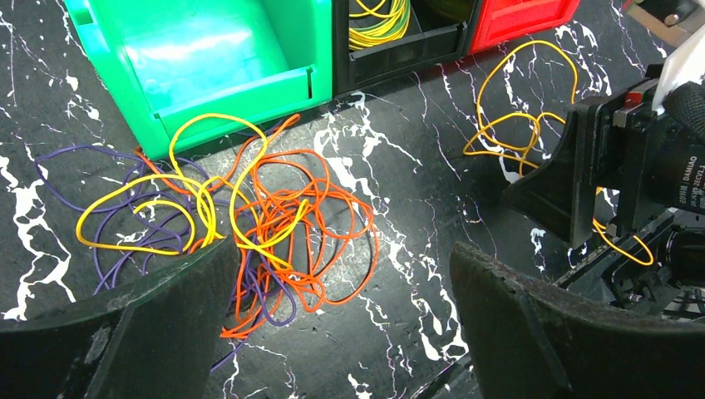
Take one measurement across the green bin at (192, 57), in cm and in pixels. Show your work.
Actual span ≈ 12.4 cm
Opposite edges: (102, 79), (332, 79)
Apparent span = 332 - 102 = 230 px
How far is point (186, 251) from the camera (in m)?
0.234
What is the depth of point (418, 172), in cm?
29.3
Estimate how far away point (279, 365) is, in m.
0.249
